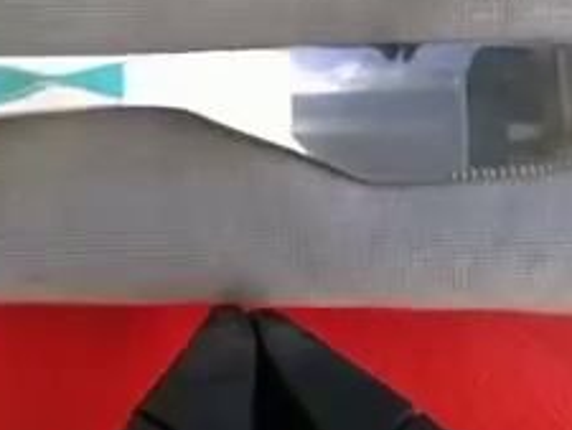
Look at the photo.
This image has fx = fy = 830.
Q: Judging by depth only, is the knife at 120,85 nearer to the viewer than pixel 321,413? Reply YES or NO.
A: NO.
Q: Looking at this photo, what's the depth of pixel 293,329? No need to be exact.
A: 10 cm.
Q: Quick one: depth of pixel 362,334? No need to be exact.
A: 12 cm.
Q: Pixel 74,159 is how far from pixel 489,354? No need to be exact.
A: 7 cm.
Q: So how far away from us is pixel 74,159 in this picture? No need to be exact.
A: 12 cm.
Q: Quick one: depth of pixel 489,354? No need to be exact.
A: 13 cm.
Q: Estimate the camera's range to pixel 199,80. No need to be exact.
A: 11 cm.
